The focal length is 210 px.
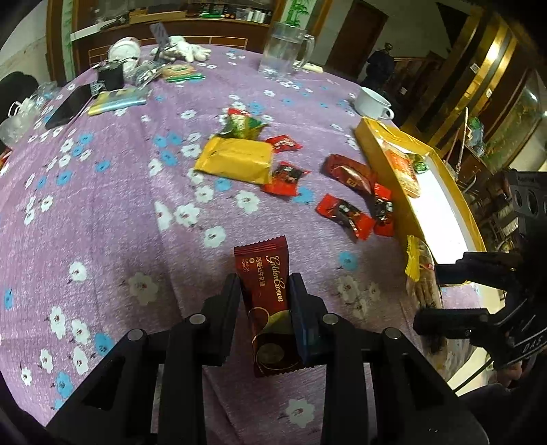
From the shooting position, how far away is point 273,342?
104mm

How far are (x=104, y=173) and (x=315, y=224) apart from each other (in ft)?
0.783

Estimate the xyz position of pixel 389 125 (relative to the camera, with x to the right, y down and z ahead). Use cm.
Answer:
(35.8, -28.0, 46.8)

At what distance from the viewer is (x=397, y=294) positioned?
19.0cm

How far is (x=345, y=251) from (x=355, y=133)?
266 mm

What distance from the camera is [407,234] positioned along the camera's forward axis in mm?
216

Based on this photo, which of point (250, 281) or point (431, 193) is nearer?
point (250, 281)

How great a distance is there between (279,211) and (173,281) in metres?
0.120

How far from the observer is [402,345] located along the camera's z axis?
0.055 metres

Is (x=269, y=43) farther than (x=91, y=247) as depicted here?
Yes

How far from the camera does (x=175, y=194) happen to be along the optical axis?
175mm

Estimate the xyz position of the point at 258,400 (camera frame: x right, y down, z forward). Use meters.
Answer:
(-0.003, 0.123, 0.110)

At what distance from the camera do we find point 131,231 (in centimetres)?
15.8

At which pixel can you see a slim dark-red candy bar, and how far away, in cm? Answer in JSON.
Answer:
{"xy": [268, 301], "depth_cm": 11.4}

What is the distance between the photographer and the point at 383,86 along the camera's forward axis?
2378 mm

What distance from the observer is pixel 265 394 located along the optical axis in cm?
11.4

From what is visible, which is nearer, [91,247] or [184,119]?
[91,247]

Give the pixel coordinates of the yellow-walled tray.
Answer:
[448,191]

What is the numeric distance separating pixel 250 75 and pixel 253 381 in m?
0.529
